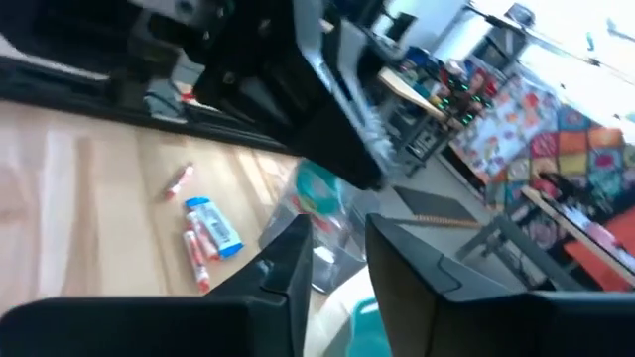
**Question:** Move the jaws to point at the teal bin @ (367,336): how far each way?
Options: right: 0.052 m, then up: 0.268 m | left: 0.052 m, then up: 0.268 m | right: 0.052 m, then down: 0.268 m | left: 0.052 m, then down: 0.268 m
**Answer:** right: 0.052 m, then down: 0.268 m

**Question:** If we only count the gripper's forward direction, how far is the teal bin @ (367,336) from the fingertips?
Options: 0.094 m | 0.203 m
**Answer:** 0.203 m

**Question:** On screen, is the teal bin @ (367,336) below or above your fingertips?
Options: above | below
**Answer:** below

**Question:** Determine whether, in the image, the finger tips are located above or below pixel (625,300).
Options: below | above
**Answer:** above

